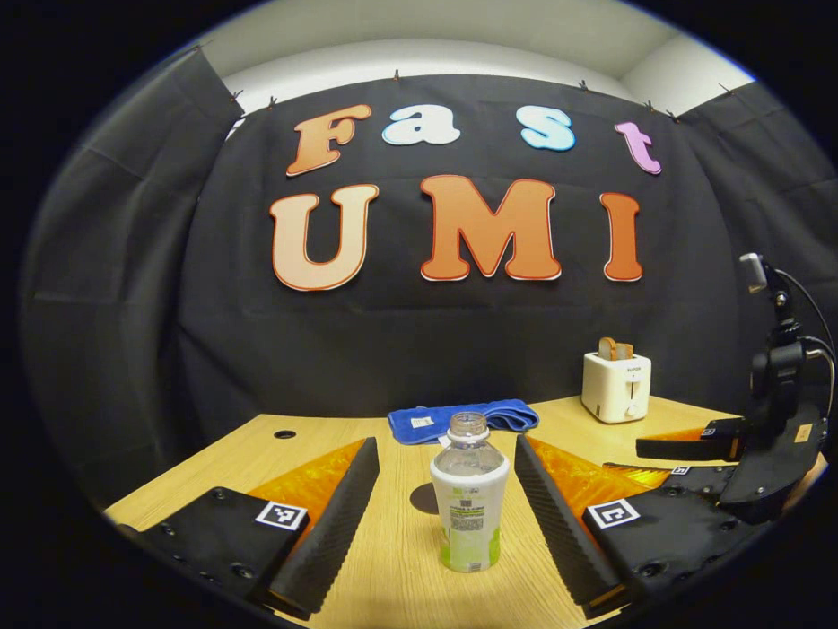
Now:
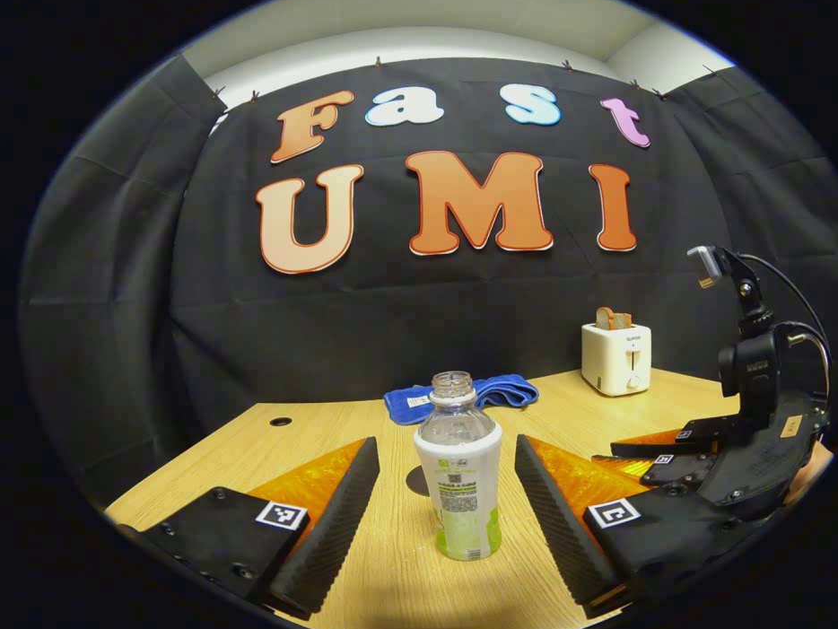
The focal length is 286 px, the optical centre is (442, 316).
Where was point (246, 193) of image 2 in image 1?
[260, 204]
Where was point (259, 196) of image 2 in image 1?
[273, 209]
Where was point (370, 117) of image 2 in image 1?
[387, 134]
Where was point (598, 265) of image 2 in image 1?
[604, 295]
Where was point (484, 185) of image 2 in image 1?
[496, 212]
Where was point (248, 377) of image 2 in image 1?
[254, 388]
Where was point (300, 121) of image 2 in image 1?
[317, 134]
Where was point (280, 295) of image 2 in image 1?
[290, 310]
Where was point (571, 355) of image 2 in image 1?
[572, 383]
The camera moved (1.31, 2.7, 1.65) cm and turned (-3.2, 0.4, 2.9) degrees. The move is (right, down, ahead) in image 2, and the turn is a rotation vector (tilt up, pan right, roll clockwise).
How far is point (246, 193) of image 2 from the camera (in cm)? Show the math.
In image 1: (260, 204)
Lens distortion: too large to triangulate
Estimated depth ≈ 60.3 cm
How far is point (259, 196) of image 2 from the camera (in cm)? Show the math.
In image 1: (273, 209)
Lens distortion: too large to triangulate
Estimated depth ≈ 60.6 cm
